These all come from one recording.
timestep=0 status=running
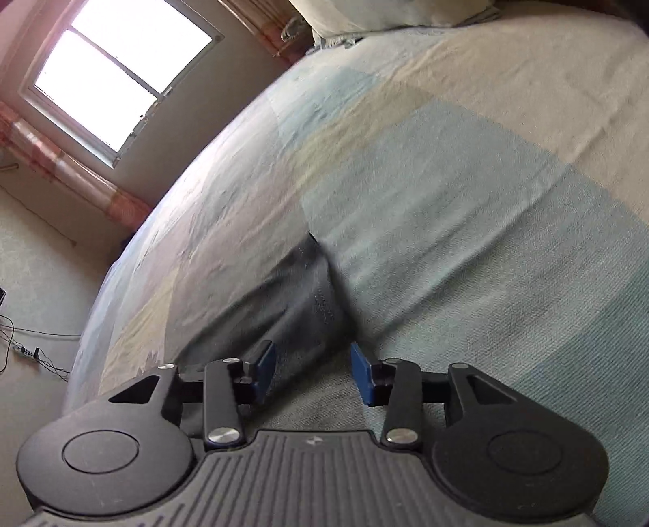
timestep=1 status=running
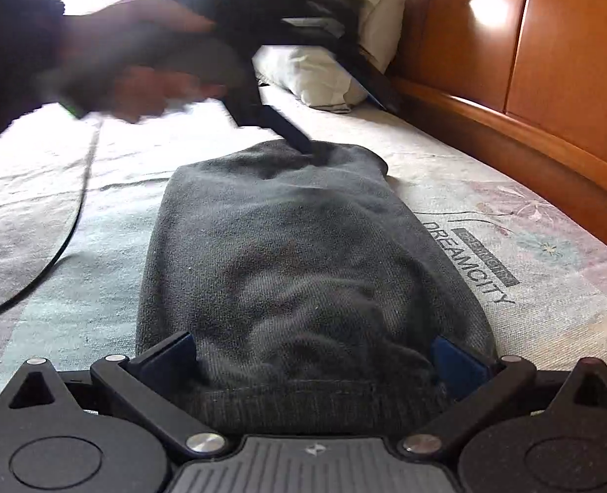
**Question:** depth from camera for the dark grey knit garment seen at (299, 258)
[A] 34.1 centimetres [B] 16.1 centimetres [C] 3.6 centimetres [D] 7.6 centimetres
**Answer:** B

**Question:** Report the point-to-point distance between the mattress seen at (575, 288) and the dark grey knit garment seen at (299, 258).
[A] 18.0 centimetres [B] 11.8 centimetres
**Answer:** A

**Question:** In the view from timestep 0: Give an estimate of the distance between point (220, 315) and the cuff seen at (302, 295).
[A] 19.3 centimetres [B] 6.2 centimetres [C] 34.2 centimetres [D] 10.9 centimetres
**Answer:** D

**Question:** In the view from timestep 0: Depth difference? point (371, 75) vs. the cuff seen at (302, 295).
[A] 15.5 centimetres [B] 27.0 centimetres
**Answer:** A

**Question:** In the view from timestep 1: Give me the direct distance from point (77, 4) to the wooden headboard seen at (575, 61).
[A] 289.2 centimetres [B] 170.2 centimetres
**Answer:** A

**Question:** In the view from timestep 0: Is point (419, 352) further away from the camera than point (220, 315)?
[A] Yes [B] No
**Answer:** B

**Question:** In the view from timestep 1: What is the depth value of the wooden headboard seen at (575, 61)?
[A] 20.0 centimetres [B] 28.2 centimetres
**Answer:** B

